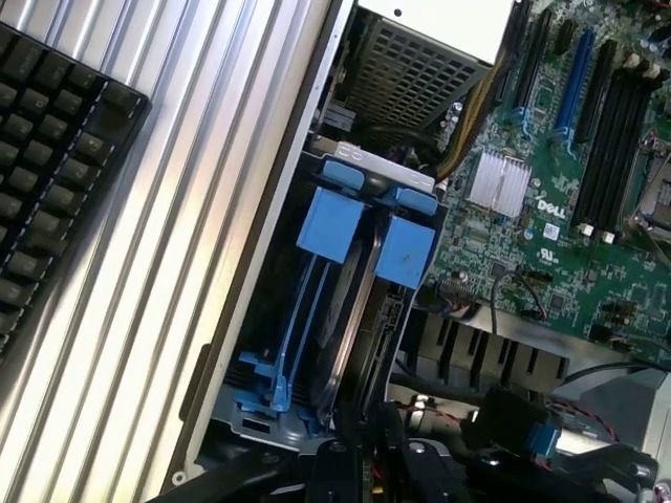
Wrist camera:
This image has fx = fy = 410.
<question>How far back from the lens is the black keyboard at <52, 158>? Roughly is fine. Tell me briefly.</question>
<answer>About 26 centimeters from the camera.</answer>
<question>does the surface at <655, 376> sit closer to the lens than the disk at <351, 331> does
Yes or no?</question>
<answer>no</answer>
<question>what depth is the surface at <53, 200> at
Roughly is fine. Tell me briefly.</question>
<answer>Its depth is about 26 centimeters.</answer>
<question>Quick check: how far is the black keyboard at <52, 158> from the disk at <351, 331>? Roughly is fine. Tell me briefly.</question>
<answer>~23 centimeters</answer>
